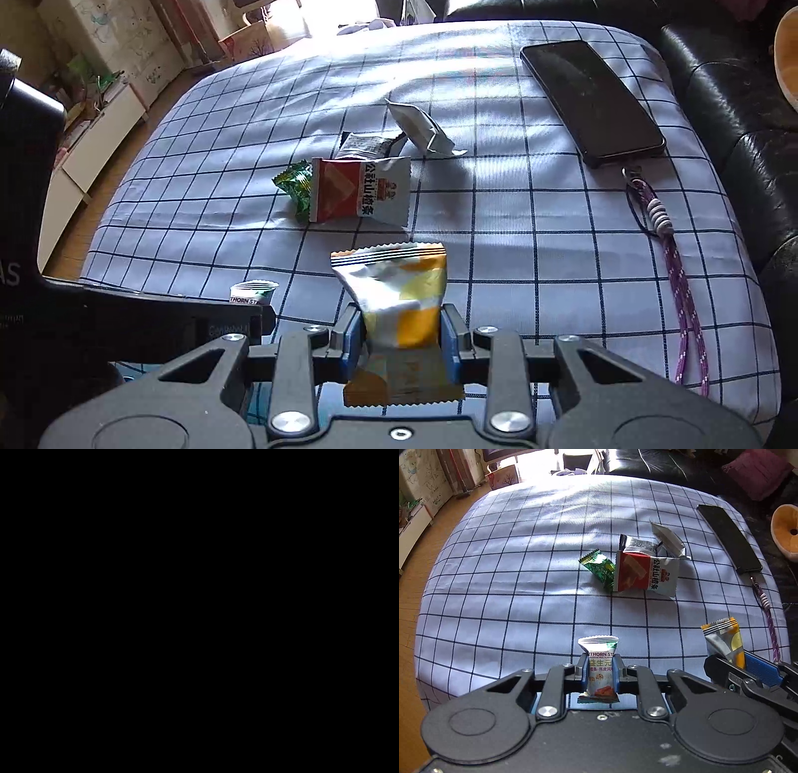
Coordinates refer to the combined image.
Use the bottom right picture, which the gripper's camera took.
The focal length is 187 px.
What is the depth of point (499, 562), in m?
0.237
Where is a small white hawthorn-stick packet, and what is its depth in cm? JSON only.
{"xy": [599, 668], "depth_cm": 13.2}
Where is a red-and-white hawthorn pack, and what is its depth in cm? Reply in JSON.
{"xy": [645, 572], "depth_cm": 21.4}
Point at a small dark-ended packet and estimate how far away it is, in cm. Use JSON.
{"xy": [638, 545], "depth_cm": 22.6}
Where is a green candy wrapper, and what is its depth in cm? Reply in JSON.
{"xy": [599, 568], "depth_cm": 21.9}
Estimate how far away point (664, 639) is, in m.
0.203
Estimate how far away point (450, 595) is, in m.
0.212
